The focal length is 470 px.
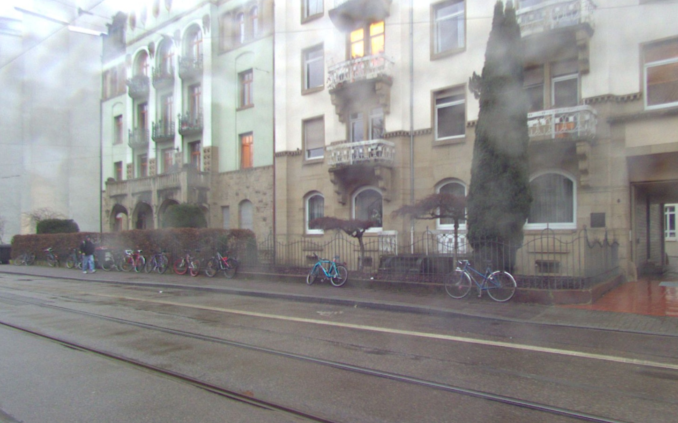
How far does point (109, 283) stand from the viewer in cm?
1781

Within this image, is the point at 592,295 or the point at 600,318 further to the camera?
the point at 592,295

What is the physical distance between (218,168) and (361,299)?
1870 cm

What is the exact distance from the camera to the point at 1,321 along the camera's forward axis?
8967 millimetres

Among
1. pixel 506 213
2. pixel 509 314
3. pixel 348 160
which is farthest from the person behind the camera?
pixel 348 160

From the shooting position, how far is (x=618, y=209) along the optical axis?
1436cm

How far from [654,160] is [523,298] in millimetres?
7922

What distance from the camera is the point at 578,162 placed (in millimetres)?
15088

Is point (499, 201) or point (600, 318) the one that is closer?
point (600, 318)

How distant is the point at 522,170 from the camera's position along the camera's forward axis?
1134 centimetres

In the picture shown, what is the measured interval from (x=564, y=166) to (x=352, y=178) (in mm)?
9008

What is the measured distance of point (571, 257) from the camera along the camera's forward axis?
15019mm

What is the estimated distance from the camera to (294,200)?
78.8 ft

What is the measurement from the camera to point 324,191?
74.4ft

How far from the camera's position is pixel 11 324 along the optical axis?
347 inches

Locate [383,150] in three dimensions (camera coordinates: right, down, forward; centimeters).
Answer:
(186, -243, 1939)

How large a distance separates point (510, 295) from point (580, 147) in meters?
6.36

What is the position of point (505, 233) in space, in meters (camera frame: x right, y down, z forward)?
(4.11, 0.52, 11.35)

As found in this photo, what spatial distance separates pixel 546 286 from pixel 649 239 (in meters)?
12.7

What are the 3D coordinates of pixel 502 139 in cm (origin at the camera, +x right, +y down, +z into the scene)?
(406, -174, 1151)

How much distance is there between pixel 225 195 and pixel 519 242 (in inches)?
772

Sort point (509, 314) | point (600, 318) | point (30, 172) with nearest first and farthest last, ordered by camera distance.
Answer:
point (600, 318) → point (509, 314) → point (30, 172)

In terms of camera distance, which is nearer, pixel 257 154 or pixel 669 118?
pixel 669 118
